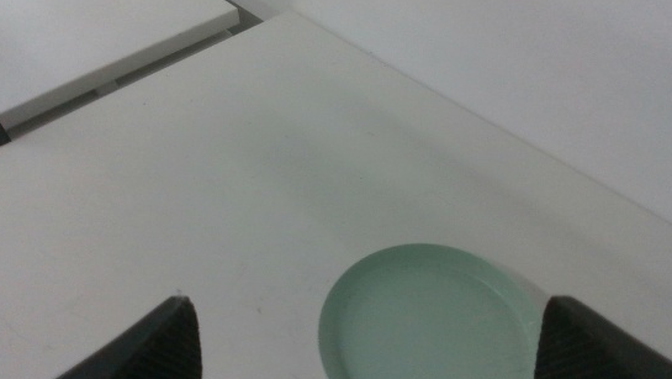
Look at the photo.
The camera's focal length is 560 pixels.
1. Estimate how far from the lens pixel 445,215 is. (Unit: centimetres) Answer in JSON.
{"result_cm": 58.6}
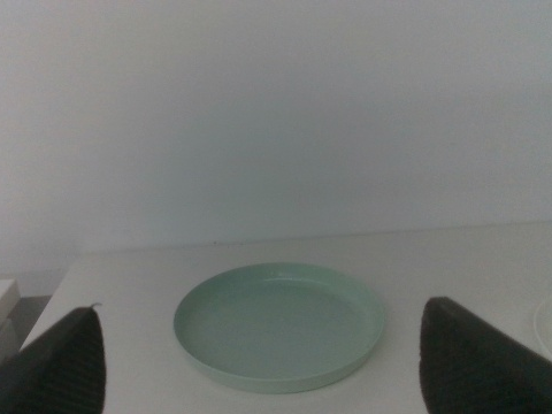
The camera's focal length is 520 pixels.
2. Estimate how far from the lens pixel 280,190 is. (Unit: centimetres) Answer in JSON.
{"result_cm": 63.2}
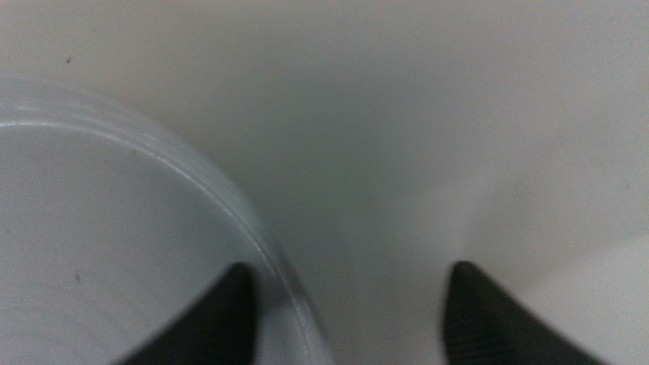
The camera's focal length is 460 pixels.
3. Estimate how far from the lens pixel 186,155 is. (Unit: centimetres) Answer in JSON.
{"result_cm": 12.9}
